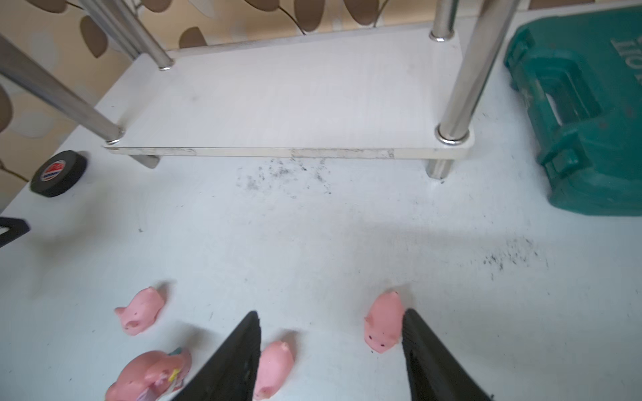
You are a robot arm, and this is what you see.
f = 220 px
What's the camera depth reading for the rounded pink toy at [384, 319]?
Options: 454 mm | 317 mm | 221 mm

221 mm

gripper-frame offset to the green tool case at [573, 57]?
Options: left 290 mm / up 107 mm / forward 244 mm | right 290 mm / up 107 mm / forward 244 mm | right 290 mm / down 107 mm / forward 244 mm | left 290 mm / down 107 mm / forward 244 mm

right 290 mm / up 107 mm / forward 244 mm

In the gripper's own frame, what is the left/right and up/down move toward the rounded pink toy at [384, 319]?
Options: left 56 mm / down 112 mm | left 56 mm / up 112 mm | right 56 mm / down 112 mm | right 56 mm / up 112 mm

right 56 mm / down 112 mm

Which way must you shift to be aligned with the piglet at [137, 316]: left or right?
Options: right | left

left

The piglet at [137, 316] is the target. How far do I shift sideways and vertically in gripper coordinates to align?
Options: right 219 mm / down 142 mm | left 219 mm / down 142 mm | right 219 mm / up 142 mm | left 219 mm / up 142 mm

left 219 mm / down 142 mm

